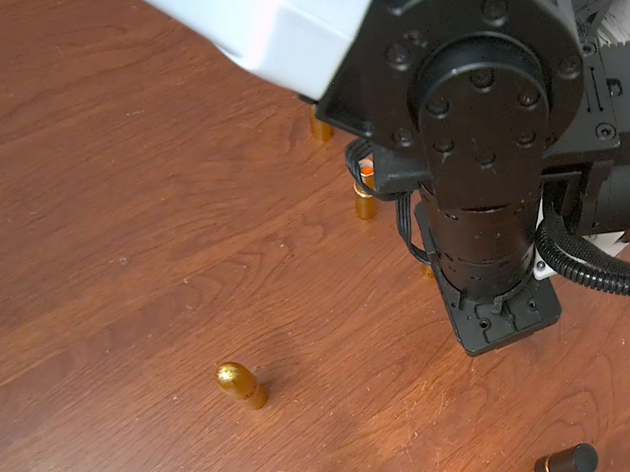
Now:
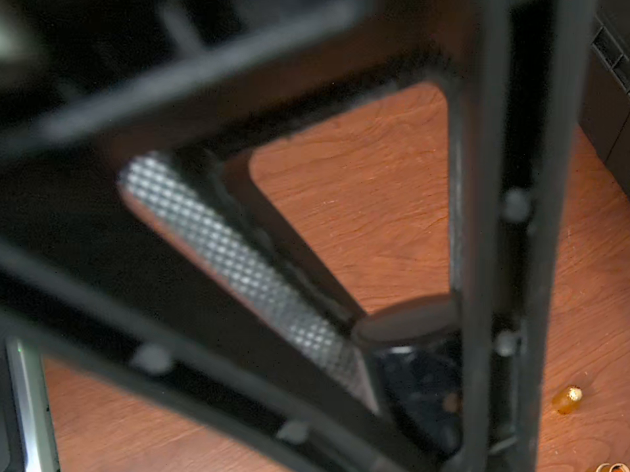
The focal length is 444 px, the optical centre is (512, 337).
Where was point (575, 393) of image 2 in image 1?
hidden
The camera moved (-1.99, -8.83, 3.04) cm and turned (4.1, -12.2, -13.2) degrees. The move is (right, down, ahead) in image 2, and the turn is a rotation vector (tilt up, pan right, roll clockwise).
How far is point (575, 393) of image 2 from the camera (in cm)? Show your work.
Match in image 1: hidden, so can't triangulate
Depth ≈ 35.5 cm
